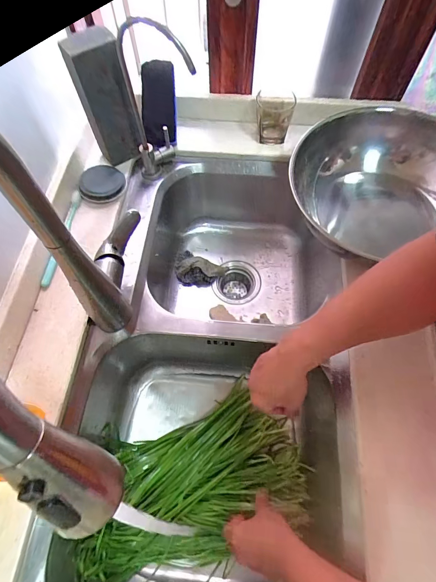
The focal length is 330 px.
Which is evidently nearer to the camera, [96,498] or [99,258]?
[96,498]

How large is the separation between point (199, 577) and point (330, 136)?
75.3 cm

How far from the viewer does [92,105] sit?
1.808 ft

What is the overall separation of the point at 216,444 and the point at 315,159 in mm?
542

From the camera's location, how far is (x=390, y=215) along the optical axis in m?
0.580

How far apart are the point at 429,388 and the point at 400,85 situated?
0.557m

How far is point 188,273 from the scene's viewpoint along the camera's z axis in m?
0.751

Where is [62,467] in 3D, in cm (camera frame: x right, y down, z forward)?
(-8.3, 9.4, 17.7)

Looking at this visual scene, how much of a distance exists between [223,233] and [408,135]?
41.9 cm

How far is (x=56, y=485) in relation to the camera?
17.2 centimetres

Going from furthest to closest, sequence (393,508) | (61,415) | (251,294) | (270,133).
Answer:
(251,294), (270,133), (61,415), (393,508)

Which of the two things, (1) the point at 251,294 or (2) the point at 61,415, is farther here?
(1) the point at 251,294

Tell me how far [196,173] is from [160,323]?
339mm

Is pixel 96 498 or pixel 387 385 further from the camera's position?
pixel 387 385

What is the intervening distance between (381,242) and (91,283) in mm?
517

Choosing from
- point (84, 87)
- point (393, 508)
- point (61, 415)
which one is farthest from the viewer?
point (84, 87)

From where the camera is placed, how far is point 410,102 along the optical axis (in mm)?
665

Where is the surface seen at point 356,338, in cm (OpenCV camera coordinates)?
(16.9, 5.7, 40.5)

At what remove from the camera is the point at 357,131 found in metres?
0.575

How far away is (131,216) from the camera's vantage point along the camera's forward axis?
19.49 inches

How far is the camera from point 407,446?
428 millimetres

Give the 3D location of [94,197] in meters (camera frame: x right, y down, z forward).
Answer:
(-0.223, -0.168, 0.601)

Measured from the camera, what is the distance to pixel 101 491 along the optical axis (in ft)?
0.664
